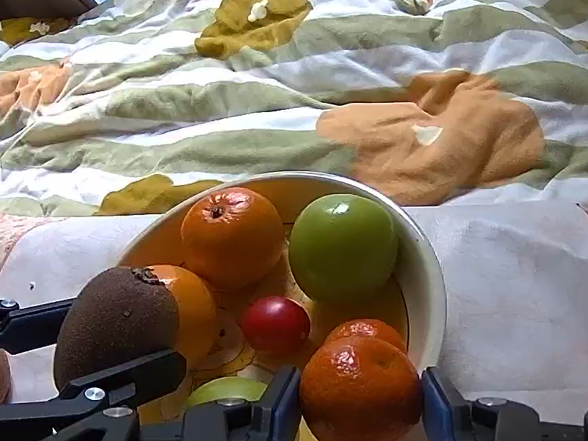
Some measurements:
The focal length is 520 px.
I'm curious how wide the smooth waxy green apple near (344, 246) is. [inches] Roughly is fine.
Approximately 2 inches.
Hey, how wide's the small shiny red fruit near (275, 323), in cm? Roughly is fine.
Just about 4 centimeters.
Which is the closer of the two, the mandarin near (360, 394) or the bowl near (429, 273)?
The closer one is the mandarin.
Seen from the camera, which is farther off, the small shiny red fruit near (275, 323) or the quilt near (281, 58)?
The quilt is further.
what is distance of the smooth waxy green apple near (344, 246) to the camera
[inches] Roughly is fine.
It's 10 inches away.
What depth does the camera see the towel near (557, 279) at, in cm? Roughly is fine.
Approximately 26 centimeters.
